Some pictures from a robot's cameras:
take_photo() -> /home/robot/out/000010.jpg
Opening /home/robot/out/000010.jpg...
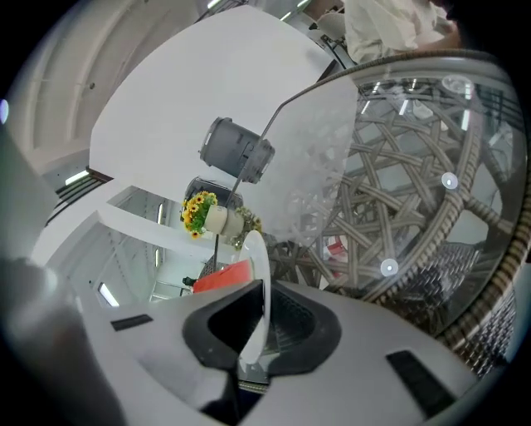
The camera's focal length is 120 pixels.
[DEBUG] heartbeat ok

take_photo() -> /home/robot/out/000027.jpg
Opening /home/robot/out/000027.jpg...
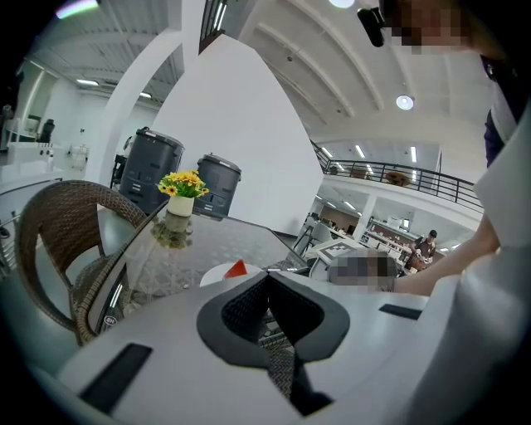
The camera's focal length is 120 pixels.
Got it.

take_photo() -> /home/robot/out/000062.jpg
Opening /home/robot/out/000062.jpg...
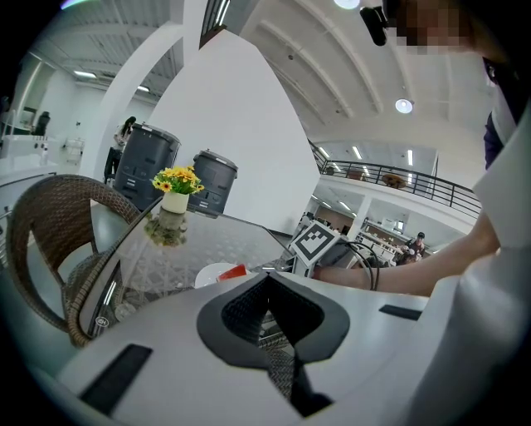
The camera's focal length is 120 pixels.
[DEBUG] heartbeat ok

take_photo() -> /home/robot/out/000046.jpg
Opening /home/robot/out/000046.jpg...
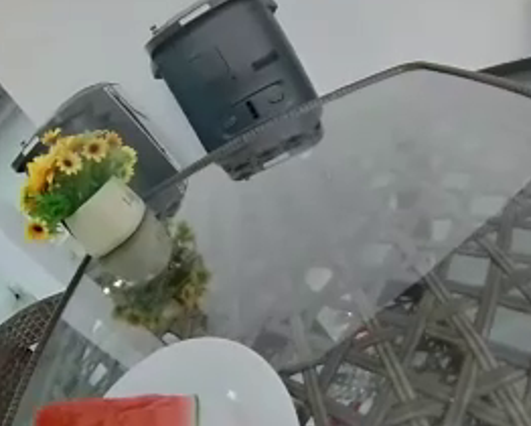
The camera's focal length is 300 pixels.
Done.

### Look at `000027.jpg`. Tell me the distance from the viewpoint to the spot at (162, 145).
Its depth is about 94.3 cm.

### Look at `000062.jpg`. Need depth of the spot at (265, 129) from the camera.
It's about 209.3 cm away.

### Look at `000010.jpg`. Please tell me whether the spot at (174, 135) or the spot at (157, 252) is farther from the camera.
That's the spot at (157, 252).

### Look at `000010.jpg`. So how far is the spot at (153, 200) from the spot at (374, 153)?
Best guess: 442.3 cm.

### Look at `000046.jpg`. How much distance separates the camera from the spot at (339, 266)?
Its depth is about 18.3 cm.

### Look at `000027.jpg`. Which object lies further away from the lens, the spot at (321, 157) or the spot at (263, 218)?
The spot at (321, 157) is the more distant one.

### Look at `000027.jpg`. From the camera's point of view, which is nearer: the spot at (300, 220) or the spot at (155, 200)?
I'd say the spot at (155, 200).

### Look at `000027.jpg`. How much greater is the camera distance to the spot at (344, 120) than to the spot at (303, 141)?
That's about 197.5 cm.

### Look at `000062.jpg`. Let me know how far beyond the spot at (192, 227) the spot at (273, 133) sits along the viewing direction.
The spot at (273, 133) sits 180.3 cm further back.

